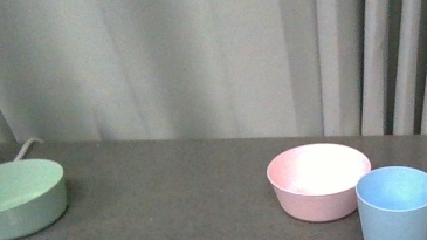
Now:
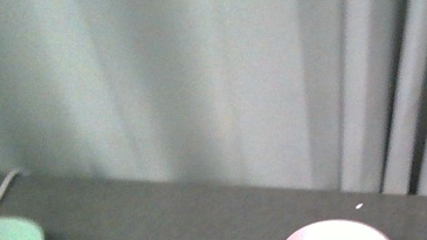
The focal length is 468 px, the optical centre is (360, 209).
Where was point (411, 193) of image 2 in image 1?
[388, 134]
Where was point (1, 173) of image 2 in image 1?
[20, 141]
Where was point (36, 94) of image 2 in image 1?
[50, 63]
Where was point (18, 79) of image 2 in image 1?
[34, 50]
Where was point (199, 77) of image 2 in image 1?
[192, 36]
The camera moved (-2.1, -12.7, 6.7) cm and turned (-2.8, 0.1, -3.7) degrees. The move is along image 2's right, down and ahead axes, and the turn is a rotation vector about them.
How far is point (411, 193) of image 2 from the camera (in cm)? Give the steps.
Same point in image 1: (388, 134)
Lens distortion: small
Without the rotation = (388, 134) rotated by (2.8, -0.1, 3.7) degrees = (393, 112)
Shift in y = 112 − 193 = -81 px
Pixels from centre = 112 − 209 = -97 px
Depth = (focal length × move down − pixels from centre × move ahead) ÷ shift = (468 × (-12.7) − (-97) × 6.7) ÷ (-81) = (-5943.6 − (-649.9)) ÷ (-81) = -5293.7 ÷ (-81) = 65.4 cm
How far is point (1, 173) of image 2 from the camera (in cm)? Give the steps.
Same point in image 1: (20, 141)
Lens distortion: too large to triangulate
Depth by eye ≈ 66.8 cm
